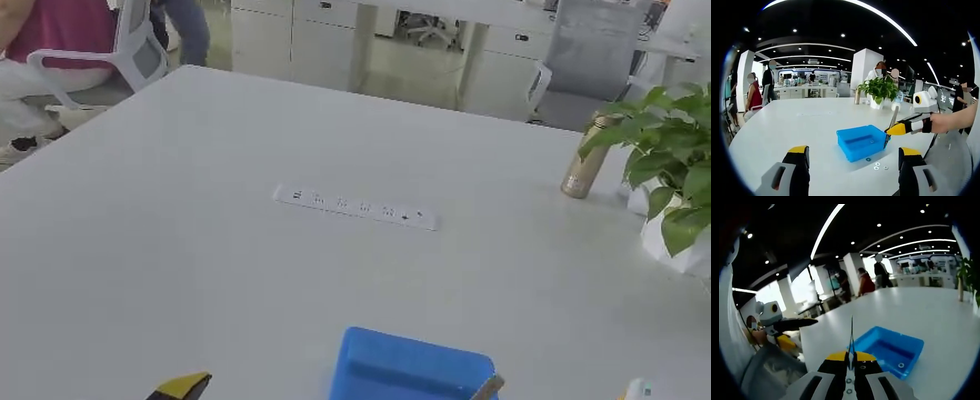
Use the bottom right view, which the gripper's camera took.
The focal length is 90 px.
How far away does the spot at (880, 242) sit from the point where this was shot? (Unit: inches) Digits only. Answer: 121.1
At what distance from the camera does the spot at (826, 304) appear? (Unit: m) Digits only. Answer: 2.782
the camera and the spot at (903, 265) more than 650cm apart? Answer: No.
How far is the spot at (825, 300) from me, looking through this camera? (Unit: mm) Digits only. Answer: 2061
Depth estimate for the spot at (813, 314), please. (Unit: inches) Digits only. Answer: 88.4
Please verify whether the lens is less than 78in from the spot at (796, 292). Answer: No.
